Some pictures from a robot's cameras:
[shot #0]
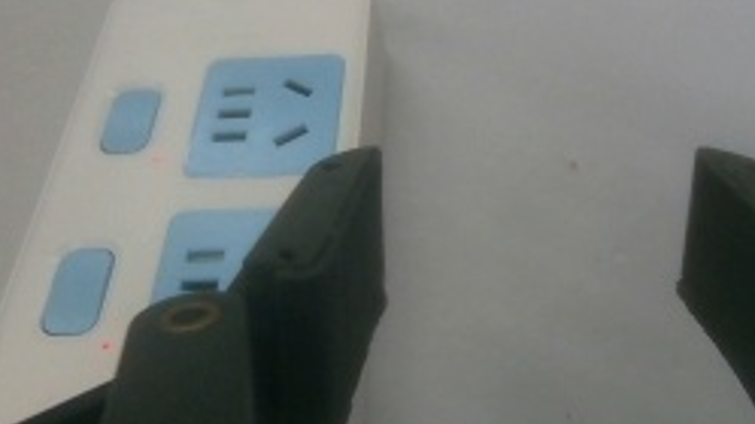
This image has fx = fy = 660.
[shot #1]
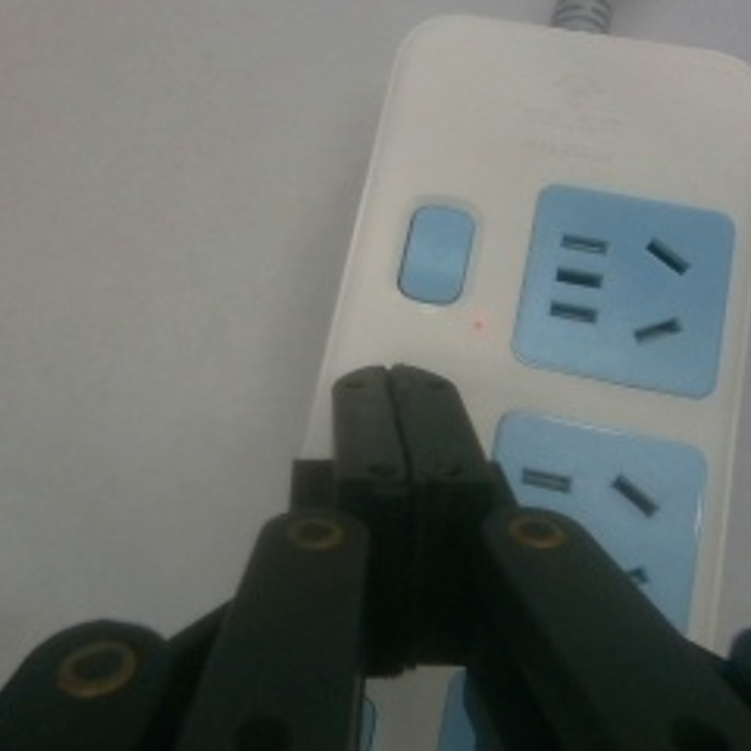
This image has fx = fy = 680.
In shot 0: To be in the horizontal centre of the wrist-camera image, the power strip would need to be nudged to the right.
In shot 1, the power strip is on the right.
